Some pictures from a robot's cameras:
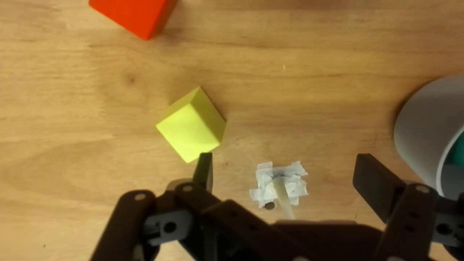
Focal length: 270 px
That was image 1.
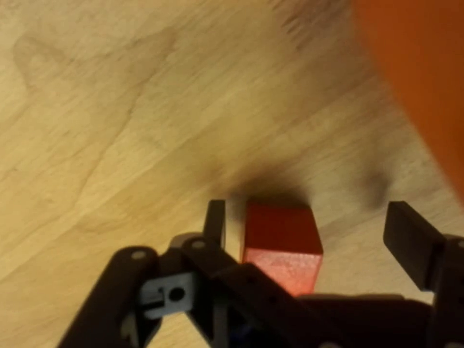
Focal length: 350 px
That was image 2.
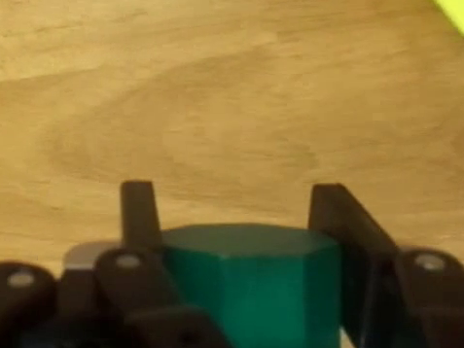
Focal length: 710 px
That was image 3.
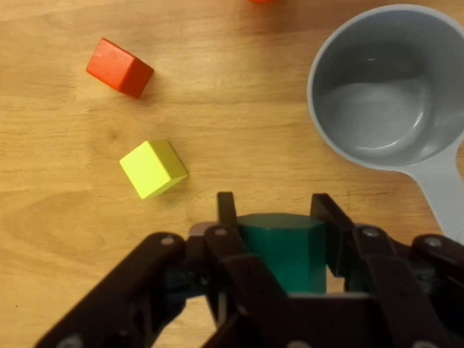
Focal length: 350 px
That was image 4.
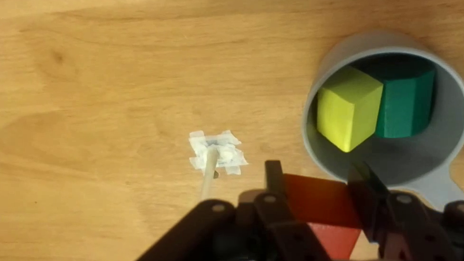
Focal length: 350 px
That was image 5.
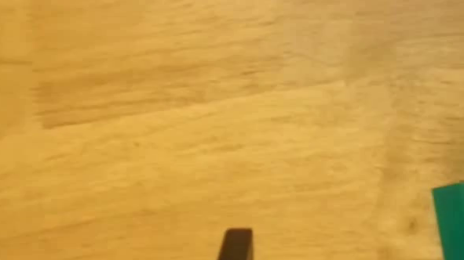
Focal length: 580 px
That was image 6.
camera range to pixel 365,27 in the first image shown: 174 mm
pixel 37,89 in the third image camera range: 275 mm
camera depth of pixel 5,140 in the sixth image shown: 315 mm
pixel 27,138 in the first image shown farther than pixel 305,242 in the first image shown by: 111 mm
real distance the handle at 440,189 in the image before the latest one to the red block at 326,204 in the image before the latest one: 89 mm
